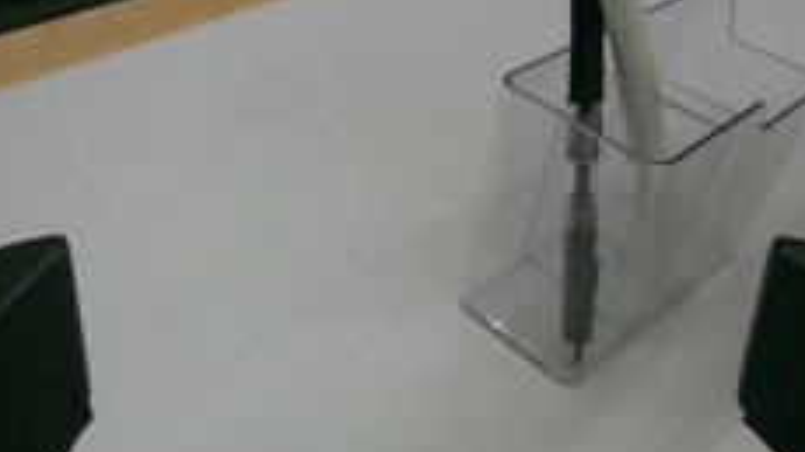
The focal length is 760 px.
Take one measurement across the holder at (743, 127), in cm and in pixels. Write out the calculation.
True span ≈ 15.5 cm
Edge pixels: (480, 317), (736, 39)
Apparent span = √((736 - 480)² + (317 - 39)²) = 378 px
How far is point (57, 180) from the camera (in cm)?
36.5
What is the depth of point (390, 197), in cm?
36.6
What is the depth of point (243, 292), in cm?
31.7
